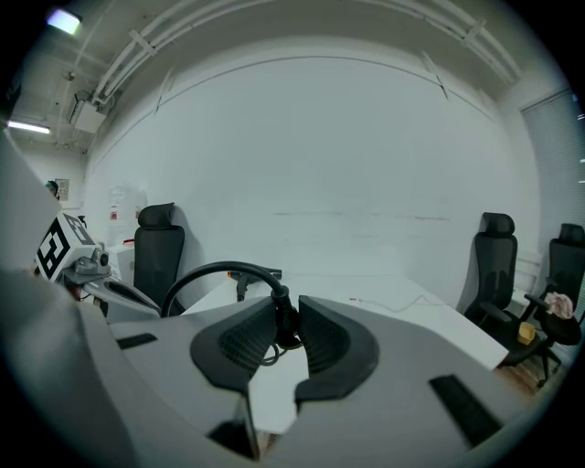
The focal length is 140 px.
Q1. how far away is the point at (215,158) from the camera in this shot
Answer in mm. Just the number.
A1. 693

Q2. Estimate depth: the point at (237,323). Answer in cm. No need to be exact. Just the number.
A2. 7

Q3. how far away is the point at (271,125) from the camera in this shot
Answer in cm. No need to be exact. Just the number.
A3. 63

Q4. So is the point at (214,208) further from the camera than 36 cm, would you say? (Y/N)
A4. Y

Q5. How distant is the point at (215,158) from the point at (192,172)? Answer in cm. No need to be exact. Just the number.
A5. 19

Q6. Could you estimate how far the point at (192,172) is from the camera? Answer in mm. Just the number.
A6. 724

